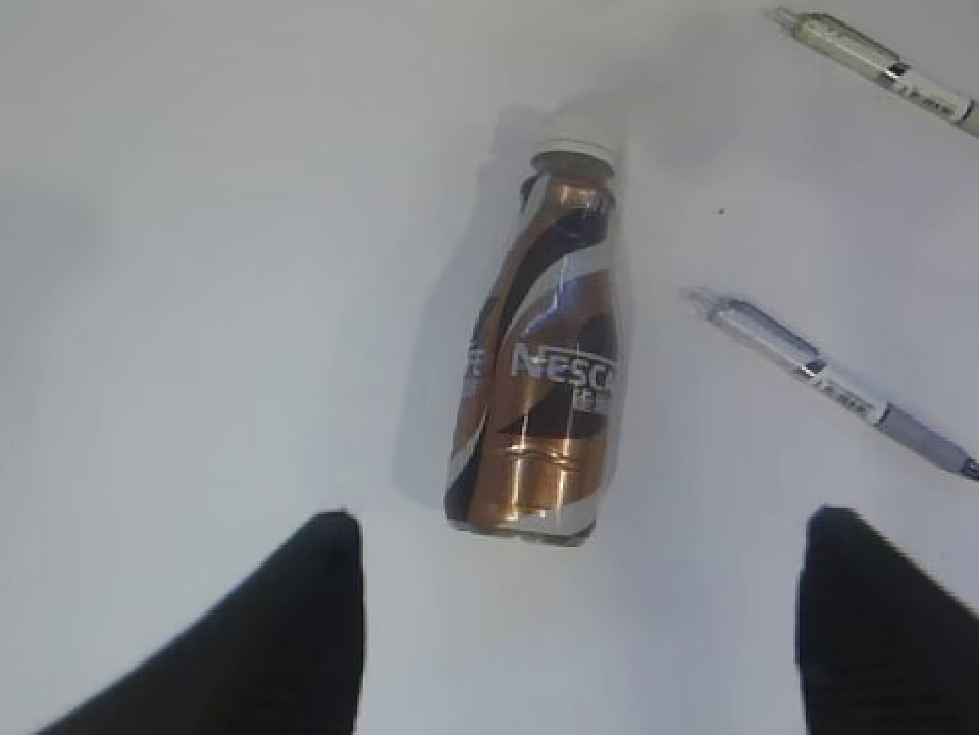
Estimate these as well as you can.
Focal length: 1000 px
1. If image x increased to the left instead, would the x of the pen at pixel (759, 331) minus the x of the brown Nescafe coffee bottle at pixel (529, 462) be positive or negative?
negative
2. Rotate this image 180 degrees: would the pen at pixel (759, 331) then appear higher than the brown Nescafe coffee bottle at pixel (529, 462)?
no
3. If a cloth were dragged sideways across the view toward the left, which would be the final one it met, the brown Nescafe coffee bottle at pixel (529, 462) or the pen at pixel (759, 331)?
the brown Nescafe coffee bottle
